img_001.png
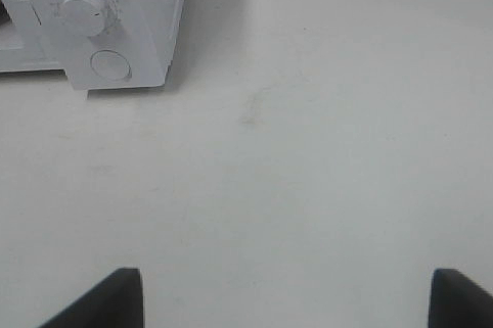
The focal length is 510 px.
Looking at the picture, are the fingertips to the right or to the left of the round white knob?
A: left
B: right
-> B
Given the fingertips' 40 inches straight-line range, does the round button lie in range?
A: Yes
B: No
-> A
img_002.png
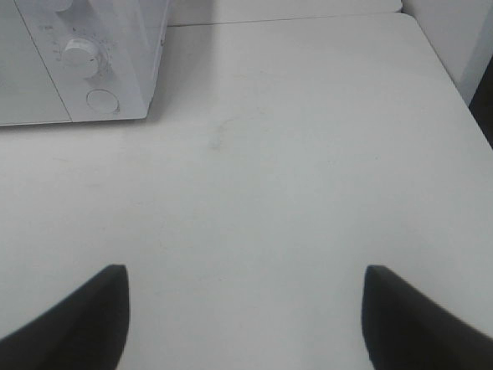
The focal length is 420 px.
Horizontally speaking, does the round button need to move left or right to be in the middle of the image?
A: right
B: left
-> A
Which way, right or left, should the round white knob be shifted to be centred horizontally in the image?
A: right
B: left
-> A
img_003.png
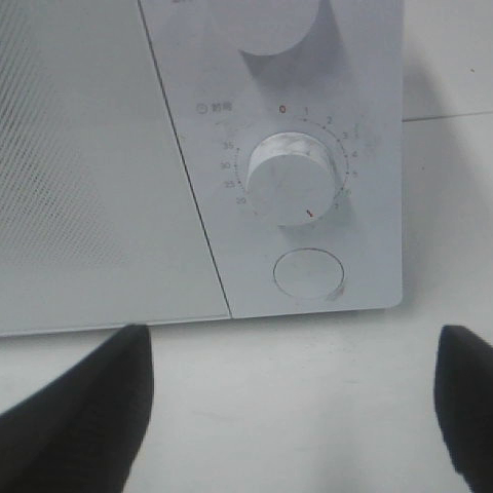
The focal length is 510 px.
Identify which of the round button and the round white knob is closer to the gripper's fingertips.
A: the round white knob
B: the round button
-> A
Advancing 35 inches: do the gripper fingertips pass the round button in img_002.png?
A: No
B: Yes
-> B
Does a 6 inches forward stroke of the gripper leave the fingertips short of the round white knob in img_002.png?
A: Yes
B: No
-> A
